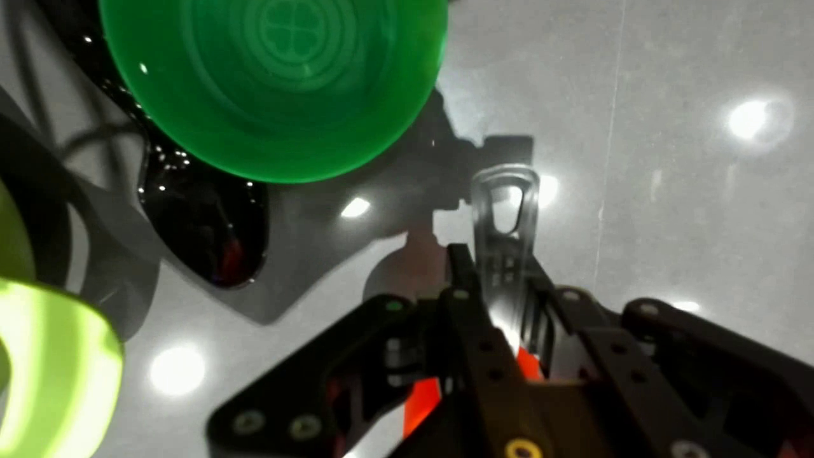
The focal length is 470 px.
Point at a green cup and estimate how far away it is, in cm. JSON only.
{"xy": [283, 84], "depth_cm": 21.2}
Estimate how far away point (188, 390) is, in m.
0.261
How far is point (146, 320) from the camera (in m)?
0.244
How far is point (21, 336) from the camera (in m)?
0.152
